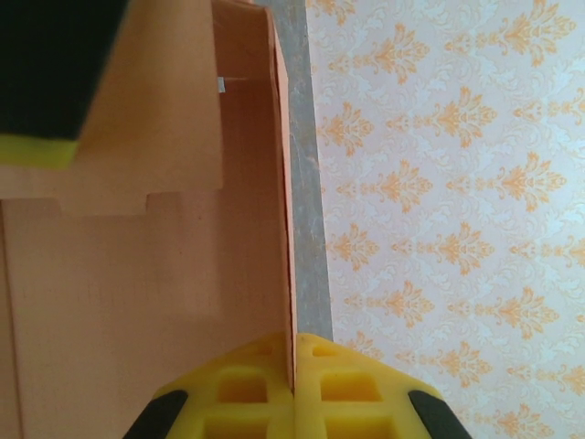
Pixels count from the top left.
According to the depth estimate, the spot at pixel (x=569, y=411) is 38.8 cm from the camera.
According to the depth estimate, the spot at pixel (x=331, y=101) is 41.4 cm from the camera.
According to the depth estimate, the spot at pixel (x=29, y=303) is 12.1 cm from the camera.
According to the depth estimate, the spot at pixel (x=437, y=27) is 36.0 cm from the camera.
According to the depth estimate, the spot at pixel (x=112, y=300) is 11.8 cm from the camera.
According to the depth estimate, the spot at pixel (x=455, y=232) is 39.6 cm from the camera.
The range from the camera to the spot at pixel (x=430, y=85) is 37.4 cm.
